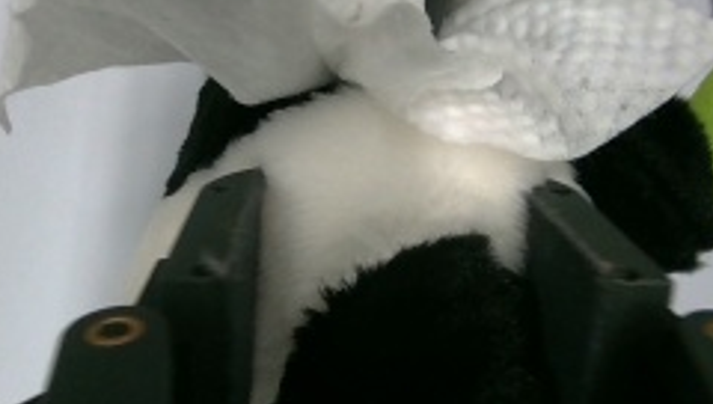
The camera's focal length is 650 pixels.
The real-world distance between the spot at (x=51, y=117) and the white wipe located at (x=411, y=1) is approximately 198 mm.
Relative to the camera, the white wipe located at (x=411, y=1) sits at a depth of 98 mm.
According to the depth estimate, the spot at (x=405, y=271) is 93 mm from the camera.
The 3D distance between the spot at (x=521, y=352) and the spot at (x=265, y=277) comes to 37 mm.
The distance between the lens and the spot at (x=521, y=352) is 86 mm.
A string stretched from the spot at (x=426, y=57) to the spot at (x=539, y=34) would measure 20 mm.
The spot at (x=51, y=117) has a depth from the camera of 248 mm.
